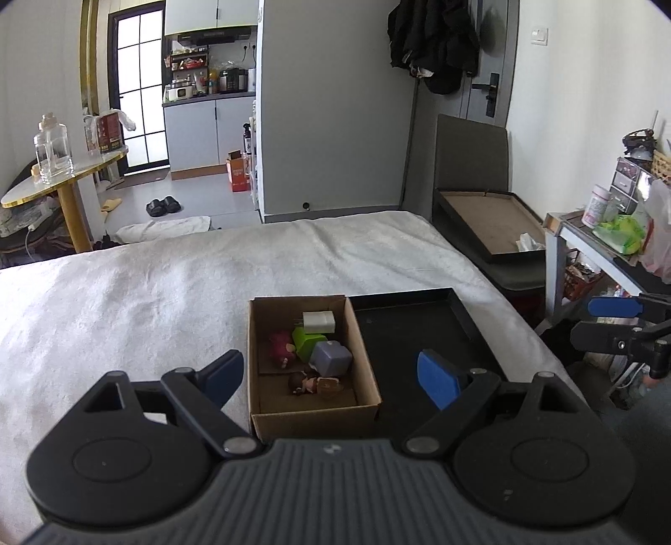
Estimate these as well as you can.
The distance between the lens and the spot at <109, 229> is 1.81 metres.
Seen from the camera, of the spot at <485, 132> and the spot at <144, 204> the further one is the spot at <144, 204>.
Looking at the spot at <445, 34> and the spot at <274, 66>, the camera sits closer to the spot at <445, 34>.
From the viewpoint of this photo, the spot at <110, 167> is 2.58 metres away.
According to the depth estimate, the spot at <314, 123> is 1.60 metres from the camera.
